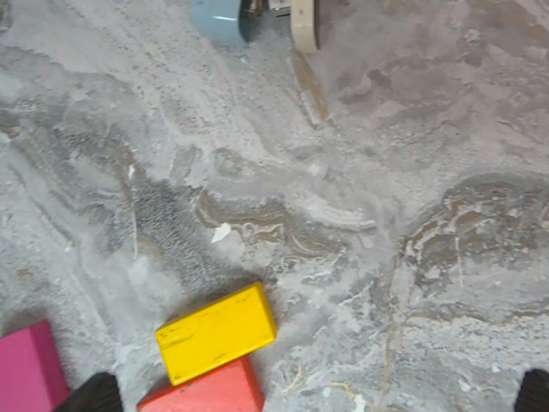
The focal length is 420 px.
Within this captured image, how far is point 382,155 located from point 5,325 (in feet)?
0.756

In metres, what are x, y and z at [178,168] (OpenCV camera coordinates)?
(-0.054, -0.022, 0.247)

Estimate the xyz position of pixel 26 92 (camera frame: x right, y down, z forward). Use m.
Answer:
(-0.142, -0.063, 0.257)

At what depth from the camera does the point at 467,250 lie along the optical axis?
8.98 inches

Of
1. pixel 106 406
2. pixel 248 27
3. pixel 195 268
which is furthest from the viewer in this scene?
pixel 195 268

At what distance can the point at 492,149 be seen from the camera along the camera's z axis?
22.5 centimetres

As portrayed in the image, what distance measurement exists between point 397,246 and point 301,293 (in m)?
0.059

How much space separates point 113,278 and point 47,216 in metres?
0.051

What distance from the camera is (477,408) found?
0.755 feet

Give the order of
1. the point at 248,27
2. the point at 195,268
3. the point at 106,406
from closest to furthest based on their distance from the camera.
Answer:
the point at 106,406 → the point at 248,27 → the point at 195,268

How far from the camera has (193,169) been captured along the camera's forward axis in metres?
0.246

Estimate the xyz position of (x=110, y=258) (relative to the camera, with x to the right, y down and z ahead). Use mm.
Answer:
(-91, 26, 254)

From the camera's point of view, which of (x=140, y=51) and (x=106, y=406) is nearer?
(x=106, y=406)

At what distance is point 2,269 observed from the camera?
26.1 centimetres

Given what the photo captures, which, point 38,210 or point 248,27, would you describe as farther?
point 38,210

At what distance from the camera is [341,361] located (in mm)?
238

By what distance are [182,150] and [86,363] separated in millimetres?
123

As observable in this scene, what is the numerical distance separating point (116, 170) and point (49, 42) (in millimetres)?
82

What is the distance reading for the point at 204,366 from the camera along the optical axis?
23.3 centimetres

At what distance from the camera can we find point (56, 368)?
0.254 meters

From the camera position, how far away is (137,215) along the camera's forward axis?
251 millimetres

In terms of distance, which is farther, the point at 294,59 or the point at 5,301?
the point at 5,301

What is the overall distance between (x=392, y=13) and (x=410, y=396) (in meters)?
0.202
